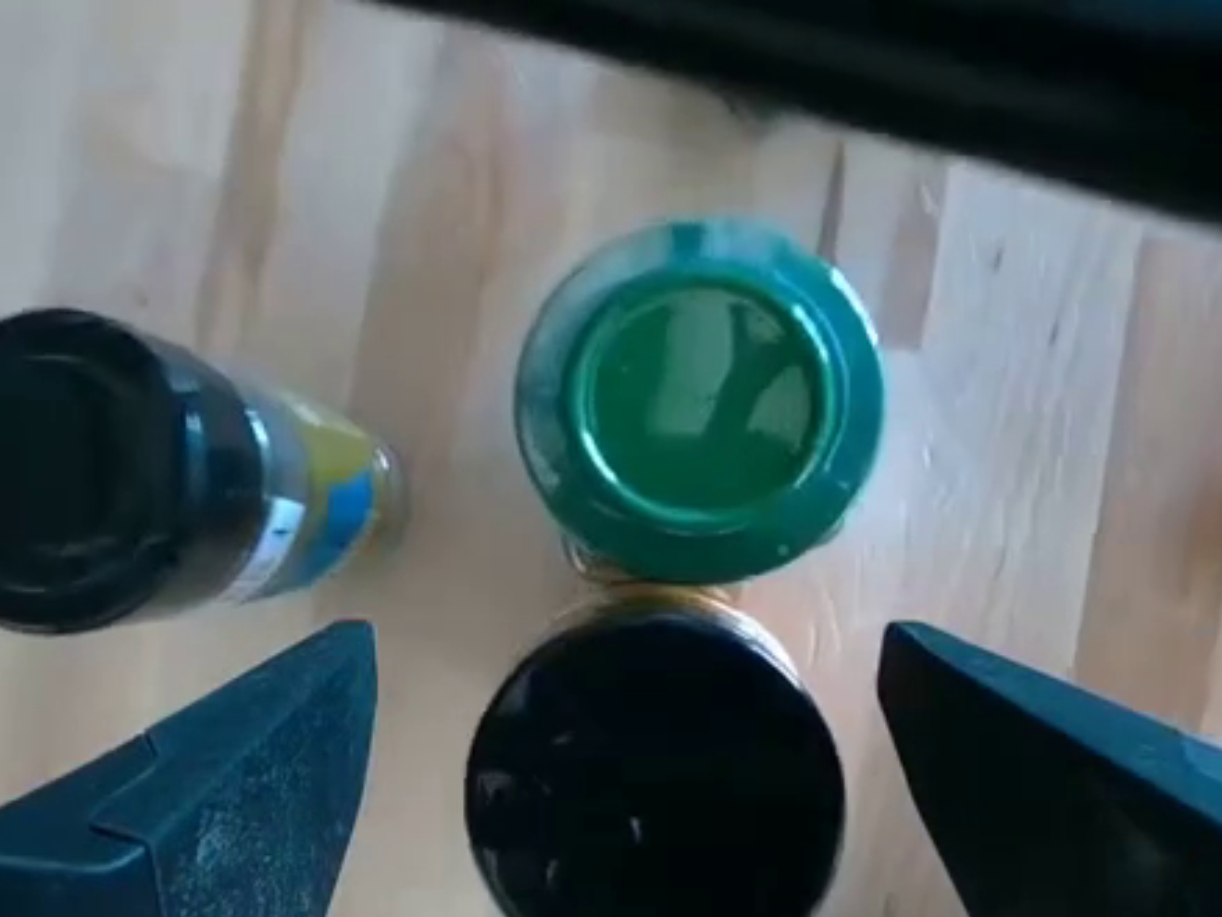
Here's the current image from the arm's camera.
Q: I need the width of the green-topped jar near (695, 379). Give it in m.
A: 0.043 m.
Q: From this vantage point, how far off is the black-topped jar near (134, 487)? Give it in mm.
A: 117 mm.
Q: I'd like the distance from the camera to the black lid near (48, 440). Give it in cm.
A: 11.8 cm.
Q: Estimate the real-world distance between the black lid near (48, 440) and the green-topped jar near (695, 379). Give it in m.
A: 0.084 m.
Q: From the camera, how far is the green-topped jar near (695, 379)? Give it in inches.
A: 4.2 in.
